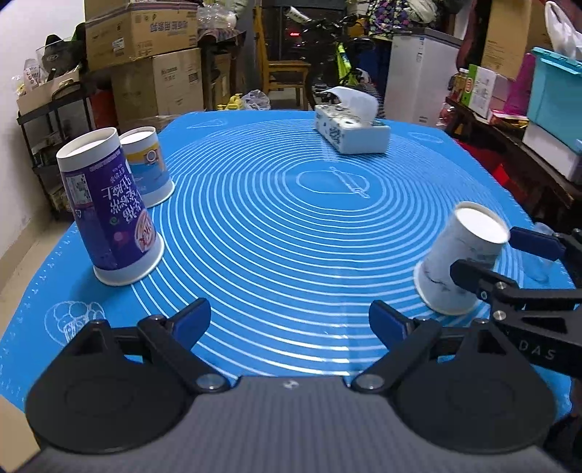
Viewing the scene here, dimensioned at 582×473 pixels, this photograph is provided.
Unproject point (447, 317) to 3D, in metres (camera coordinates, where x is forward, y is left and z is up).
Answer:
(0.203, -0.136, -0.070)

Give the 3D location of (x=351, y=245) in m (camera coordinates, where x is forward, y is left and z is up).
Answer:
(0.269, -0.060, -0.008)

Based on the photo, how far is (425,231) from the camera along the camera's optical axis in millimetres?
290

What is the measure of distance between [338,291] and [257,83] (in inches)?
85.93

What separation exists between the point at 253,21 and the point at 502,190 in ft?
6.954

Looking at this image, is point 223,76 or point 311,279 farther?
point 223,76

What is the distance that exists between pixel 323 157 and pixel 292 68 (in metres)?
1.872

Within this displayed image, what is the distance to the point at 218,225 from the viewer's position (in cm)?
28.6

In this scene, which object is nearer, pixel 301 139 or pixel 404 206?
pixel 404 206

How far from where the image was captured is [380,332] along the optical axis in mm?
127

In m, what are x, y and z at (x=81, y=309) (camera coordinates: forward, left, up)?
(0.188, 0.194, -0.066)

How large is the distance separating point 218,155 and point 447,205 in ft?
1.175

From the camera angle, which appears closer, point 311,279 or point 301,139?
point 311,279

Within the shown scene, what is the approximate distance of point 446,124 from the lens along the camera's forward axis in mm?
1206

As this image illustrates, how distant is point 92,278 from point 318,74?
1.792 metres

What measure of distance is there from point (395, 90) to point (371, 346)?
1964 mm

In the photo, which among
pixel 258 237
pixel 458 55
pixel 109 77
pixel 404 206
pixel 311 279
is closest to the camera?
pixel 311 279

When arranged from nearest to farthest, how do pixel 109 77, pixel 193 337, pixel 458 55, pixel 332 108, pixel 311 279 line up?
1. pixel 193 337
2. pixel 311 279
3. pixel 332 108
4. pixel 109 77
5. pixel 458 55

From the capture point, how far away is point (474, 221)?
175 millimetres

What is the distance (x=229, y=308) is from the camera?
0.208 meters

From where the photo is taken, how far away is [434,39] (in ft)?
3.434

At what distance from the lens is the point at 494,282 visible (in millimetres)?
123

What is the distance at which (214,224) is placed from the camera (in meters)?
0.286
